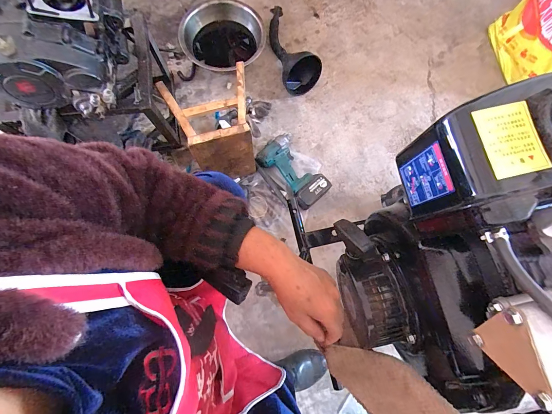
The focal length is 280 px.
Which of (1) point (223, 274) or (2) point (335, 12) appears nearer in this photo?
(1) point (223, 274)

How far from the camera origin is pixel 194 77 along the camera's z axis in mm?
1020

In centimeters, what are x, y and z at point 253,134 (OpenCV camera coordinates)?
(-7.6, -25.0, 95.3)

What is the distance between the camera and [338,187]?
946mm

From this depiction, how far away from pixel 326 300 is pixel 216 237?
154 mm

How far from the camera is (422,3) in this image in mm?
1140

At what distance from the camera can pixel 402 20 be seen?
111.5cm

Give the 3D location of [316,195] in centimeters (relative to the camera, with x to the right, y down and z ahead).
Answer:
(12.5, -3.7, 86.2)

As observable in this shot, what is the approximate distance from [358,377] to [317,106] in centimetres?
86.4

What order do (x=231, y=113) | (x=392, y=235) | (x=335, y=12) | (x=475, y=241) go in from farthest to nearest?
(x=335, y=12)
(x=231, y=113)
(x=392, y=235)
(x=475, y=241)

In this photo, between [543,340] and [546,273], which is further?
[546,273]

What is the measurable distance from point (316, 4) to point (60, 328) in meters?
1.35

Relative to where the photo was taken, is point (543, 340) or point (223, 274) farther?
point (223, 274)

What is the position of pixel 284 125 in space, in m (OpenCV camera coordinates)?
(0.030, -0.287, 0.985)

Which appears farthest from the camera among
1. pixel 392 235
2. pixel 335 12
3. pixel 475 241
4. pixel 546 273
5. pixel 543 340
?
pixel 335 12

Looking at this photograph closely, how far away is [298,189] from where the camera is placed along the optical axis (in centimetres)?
87.0

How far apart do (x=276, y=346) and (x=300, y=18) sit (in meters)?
1.21

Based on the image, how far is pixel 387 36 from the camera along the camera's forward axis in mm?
1093

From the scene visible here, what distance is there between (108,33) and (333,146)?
2.289 ft

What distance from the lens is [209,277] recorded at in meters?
0.35

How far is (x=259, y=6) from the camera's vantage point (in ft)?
3.83

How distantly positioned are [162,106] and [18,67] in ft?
1.60

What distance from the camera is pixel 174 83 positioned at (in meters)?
1.01
